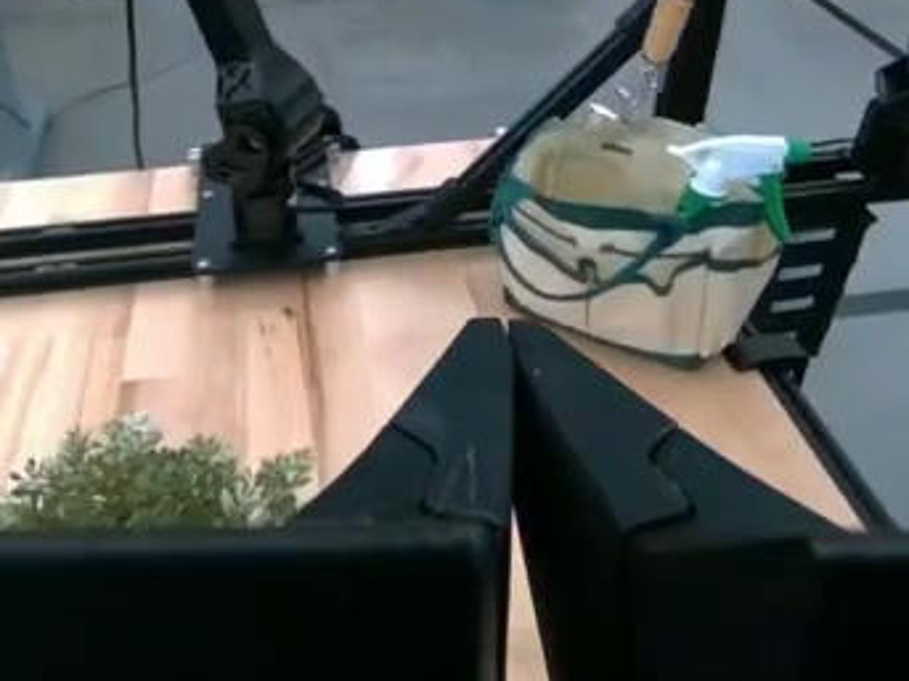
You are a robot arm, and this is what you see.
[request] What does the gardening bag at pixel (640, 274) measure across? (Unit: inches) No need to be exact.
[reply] approx. 8 inches
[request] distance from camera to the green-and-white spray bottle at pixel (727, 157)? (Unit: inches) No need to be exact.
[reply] approx. 24 inches
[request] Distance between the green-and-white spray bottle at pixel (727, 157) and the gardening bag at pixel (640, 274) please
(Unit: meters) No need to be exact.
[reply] approx. 0.11 meters
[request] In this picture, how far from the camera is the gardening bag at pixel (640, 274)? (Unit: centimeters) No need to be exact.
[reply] approx. 58 centimeters
